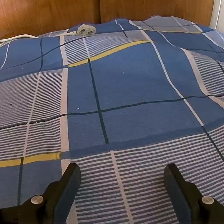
Query: Estimate how far from the lens the blue checked cloth at <125, 83> is.
A) 38.4 centimeters
B) 11.0 centimeters
C) 71.7 centimeters
D) 20.6 centimeters
Result: D
Query: Which has the larger depth value, the surface at <179, 153> or the surface at <28, 75>?
A) the surface at <179, 153>
B) the surface at <28, 75>
Result: B
Query: What is the distance between the blue checked cloth at <125, 83> and the surface at <162, 51>, measured point to point?
A) 7.3 centimeters
B) 17.5 centimeters
C) 11.3 centimeters
D) 27.0 centimeters
Result: A
Query: From the viewpoint of this shot, is the surface at <162, 51> under 50 centimeters away?
A) Yes
B) No
Result: A
